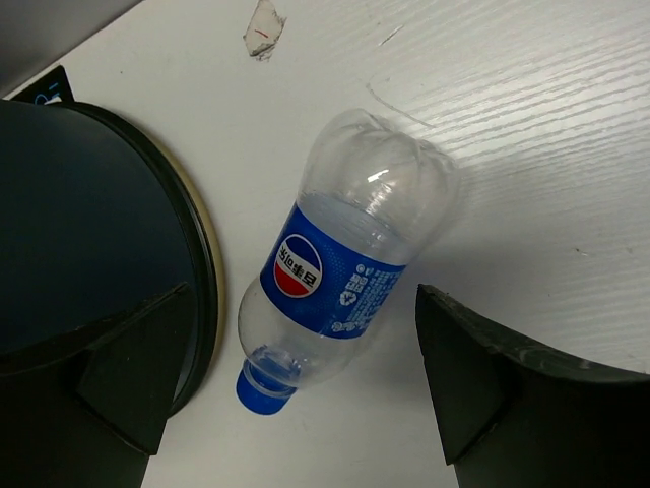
Operator: The bin at x=81, y=203 would vanish from the frame earliest under a pan in which direction, right or left?
[a] right
[b] left
Robot: a
Operator: Rotating the image by a full turn, which half holds the bin at x=81, y=203, right or left?
[a] left
[b] right
Robot: a
